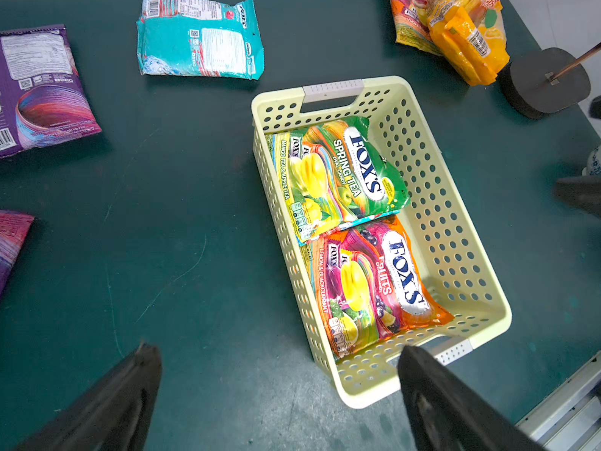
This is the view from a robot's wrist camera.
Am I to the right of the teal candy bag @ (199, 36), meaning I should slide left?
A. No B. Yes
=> B
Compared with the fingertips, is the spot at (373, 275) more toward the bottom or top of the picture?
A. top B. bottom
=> A
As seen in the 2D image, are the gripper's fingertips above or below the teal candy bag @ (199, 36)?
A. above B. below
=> B
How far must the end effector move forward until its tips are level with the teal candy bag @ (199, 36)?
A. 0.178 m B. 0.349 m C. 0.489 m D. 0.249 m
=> B
